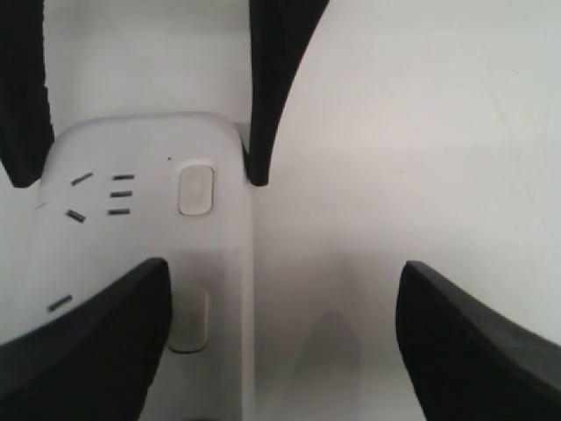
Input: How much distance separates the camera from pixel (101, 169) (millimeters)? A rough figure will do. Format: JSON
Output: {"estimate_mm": 147}
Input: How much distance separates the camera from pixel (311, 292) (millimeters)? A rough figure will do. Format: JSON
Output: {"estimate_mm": 155}
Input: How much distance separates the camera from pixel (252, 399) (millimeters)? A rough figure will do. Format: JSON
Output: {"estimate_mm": 138}
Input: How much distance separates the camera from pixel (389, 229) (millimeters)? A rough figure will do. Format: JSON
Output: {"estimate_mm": 162}
